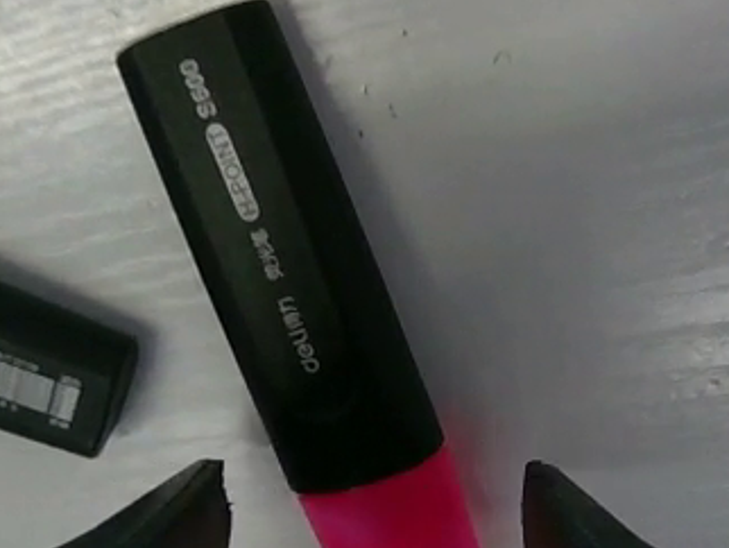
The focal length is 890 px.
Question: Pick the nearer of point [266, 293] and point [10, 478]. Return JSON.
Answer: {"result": "point [266, 293]"}

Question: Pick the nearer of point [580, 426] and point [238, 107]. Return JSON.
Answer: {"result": "point [238, 107]"}

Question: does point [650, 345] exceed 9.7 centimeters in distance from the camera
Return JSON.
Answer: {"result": true}

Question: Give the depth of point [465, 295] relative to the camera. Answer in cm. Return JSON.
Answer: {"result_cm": 14.4}

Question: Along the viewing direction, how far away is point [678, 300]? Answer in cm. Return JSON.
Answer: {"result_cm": 13.9}

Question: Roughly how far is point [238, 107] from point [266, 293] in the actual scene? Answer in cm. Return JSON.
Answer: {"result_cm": 2.7}

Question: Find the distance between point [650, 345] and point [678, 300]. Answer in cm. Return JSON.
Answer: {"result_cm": 0.9}

